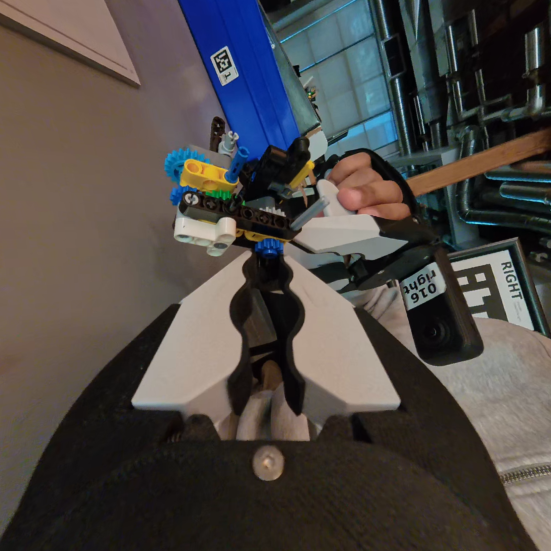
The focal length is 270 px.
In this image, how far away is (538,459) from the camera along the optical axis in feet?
0.650

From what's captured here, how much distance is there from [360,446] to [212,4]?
0.533m

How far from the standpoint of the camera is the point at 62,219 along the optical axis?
12.1 cm

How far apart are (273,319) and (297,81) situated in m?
0.384

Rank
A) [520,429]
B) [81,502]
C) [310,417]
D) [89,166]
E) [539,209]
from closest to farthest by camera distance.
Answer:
[81,502]
[310,417]
[89,166]
[520,429]
[539,209]

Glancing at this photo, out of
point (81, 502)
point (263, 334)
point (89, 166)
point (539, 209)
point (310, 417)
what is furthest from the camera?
point (539, 209)

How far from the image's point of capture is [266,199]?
0.133 meters

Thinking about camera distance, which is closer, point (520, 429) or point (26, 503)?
point (26, 503)

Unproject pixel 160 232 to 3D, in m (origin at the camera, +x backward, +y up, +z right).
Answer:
(-0.187, 0.030, -0.080)

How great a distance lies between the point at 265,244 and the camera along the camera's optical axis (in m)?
0.128

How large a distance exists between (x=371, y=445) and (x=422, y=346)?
0.203 m

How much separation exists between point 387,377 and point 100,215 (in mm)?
153

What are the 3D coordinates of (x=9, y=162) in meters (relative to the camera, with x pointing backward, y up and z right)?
(-0.108, 0.045, -0.107)

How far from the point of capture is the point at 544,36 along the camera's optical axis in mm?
2127

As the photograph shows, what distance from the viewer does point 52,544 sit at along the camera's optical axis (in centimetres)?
4.0

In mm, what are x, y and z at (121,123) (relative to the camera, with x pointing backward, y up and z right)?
(-183, 103, -105)

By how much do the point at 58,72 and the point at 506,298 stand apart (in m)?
0.865

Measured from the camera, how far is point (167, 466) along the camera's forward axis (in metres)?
0.049

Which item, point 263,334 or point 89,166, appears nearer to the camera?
point 89,166

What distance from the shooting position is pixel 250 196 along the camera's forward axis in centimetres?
13.5

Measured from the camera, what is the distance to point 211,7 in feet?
1.245

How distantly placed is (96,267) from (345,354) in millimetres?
122

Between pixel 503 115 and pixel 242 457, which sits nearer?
pixel 242 457
